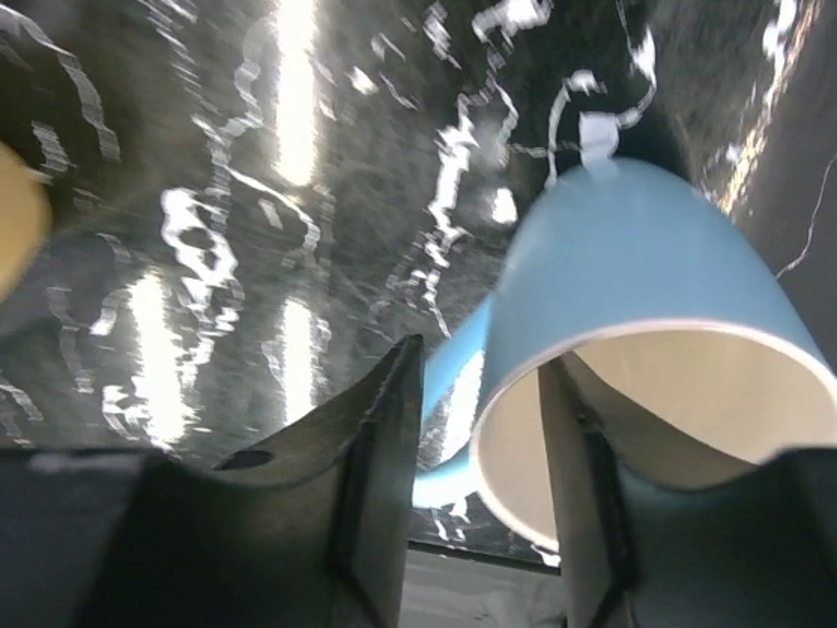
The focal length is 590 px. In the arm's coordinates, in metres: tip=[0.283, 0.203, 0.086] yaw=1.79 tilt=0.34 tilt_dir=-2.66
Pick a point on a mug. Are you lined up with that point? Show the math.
Mug: pixel (628, 275)
Spot straight below the gripper: (479, 350)
Offset right in the image ≈ 0.032 m
Offset up in the image ≈ 0.033 m
Image right, in the arm's axes = (cos(yaw), sin(yaw)) = (cos(1.79), sin(1.79)) = (-0.217, 0.976)
Image up, in the arm's axes = (-sin(yaw), cos(yaw)) = (-0.976, -0.217)
Move = offset right × image right + offset up × image up = 0.032 × (-0.217, 0.976) + 0.033 × (-0.976, -0.217) = (-0.039, 0.024) m
New position = tip + move = (0.283, 0.203) + (-0.039, 0.024) = (0.244, 0.227) m
Distance to move = √((-0.039)² + 0.024²) = 0.046 m
Lined up (within 0.02 m)? 0.046 ≥ 0.02, so no
